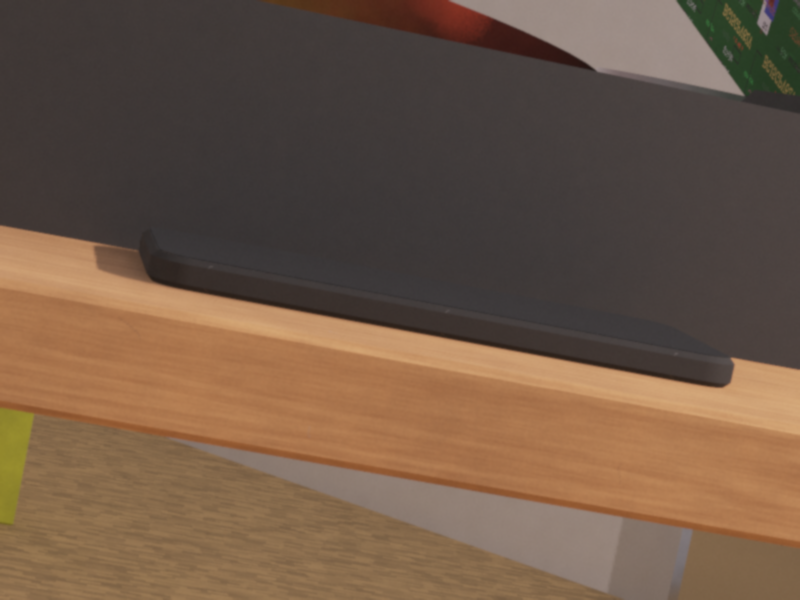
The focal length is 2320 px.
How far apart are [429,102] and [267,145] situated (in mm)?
48

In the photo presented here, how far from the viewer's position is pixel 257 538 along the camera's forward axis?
3.976 meters

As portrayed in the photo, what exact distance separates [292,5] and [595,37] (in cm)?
346.3

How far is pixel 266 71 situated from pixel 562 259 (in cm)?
10.3

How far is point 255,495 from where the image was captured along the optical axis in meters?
4.353

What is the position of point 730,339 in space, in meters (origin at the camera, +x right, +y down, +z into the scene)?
(0.099, 0.012, 0.692)

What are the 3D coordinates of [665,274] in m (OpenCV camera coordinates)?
(0.078, -0.008, 0.685)

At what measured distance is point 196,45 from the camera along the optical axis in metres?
0.647

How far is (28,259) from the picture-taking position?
1.878ft

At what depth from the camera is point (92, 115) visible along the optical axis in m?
0.643

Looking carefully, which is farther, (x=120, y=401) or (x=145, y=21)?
(x=145, y=21)

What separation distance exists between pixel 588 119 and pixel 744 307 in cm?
7.5

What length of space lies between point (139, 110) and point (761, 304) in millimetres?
194

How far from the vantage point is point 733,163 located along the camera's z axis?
685 millimetres

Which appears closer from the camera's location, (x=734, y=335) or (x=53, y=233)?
(x=53, y=233)

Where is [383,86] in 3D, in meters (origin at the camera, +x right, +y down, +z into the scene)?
(-0.005, -0.061, 0.660)

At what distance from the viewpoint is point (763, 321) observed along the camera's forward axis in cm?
69.4

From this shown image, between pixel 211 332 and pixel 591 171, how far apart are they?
182mm

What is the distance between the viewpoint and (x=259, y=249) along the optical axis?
2.091ft

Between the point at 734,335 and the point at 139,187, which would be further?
the point at 734,335

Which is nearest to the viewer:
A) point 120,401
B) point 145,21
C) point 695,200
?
point 120,401

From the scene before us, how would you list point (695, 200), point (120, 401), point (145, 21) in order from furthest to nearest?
point (695, 200) > point (145, 21) > point (120, 401)

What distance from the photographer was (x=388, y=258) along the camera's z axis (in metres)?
0.667
